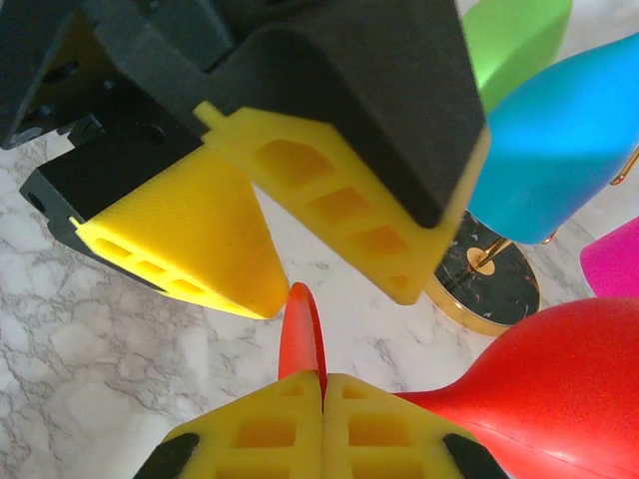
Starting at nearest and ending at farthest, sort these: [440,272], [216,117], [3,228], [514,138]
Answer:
[216,117] → [514,138] → [3,228] → [440,272]

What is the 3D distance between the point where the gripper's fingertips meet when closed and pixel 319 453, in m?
0.034

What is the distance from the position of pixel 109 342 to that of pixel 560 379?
0.824ft

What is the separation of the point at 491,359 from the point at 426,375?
8.45 inches

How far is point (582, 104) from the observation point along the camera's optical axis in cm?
19.5

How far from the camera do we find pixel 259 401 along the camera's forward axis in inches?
2.99

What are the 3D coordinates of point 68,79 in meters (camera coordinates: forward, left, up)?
(0.066, 0.043, 0.028)

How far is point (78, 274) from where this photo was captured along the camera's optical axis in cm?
27.2

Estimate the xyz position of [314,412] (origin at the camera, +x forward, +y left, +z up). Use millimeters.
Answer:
(71, 1, -31)

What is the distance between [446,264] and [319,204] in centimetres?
35.4

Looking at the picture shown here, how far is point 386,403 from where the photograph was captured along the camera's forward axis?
0.245ft

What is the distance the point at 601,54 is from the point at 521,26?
0.250 feet

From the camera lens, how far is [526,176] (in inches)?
8.49

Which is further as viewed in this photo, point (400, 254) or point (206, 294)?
point (206, 294)

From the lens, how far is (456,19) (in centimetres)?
7.4

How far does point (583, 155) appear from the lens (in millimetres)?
201

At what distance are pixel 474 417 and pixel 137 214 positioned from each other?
11.5cm

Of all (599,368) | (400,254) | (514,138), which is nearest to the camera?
(400,254)

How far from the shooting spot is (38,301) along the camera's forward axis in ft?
0.828

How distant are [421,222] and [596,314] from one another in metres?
0.098

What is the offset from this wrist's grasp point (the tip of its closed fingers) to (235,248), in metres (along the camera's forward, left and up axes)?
(0.027, 0.026, 0.034)

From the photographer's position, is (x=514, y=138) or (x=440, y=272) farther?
(x=440, y=272)

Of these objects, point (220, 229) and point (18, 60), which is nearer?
point (18, 60)

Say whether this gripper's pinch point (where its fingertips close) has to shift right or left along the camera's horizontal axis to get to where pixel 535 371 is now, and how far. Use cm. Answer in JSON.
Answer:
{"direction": "right", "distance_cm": 6.6}

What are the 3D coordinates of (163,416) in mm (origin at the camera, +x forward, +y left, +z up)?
(240, 96, -107)

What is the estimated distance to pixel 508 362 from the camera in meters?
0.127

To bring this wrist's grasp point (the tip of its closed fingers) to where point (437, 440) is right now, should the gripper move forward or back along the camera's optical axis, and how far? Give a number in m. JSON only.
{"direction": "back", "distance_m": 0.031}
